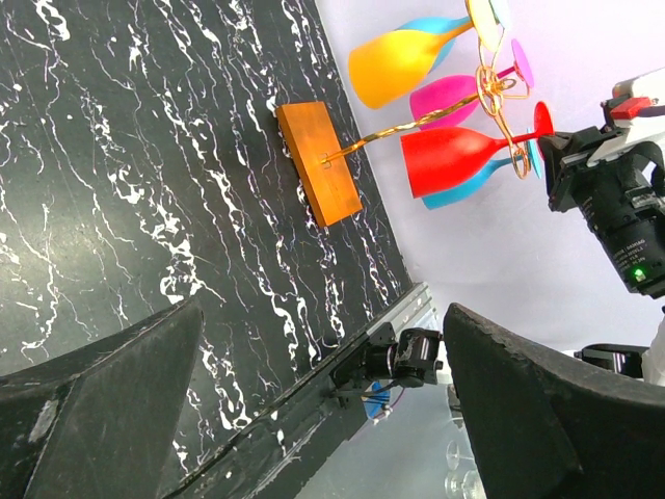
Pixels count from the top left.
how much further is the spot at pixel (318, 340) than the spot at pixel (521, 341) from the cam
21.6 inches
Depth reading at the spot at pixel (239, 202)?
22.9 inches
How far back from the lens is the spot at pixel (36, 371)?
3.1 inches
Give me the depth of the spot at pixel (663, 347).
17.3 inches
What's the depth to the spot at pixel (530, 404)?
3.3 inches
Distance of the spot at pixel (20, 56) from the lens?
15.9 inches
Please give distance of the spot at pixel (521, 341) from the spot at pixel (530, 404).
0.8 inches
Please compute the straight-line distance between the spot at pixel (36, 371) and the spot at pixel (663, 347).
22.2 inches
